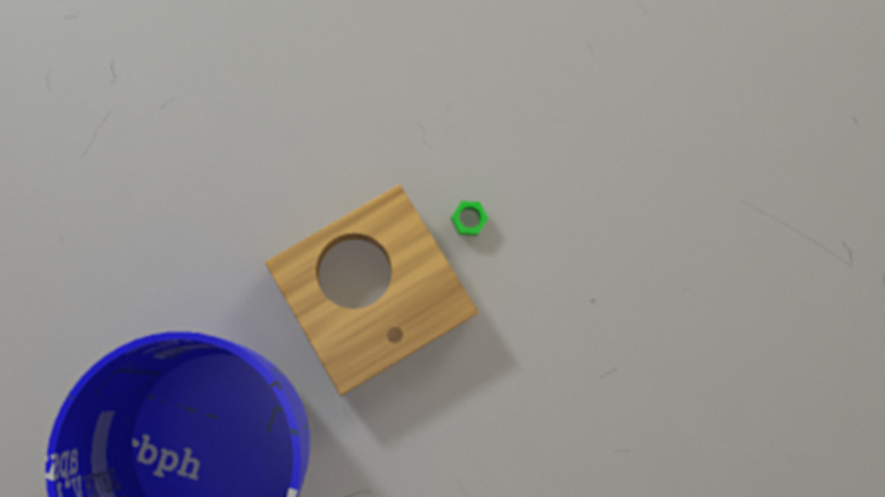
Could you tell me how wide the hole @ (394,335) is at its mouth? 6 millimetres
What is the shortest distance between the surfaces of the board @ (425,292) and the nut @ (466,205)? 12 millimetres
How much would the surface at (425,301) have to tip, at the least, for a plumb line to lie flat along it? 90 degrees
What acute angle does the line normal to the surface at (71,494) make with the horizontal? 0 degrees
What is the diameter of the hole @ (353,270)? 29 millimetres
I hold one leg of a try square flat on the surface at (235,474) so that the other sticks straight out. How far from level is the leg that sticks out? 90 degrees
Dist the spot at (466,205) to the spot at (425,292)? 41 millimetres
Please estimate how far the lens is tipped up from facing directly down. 10 degrees
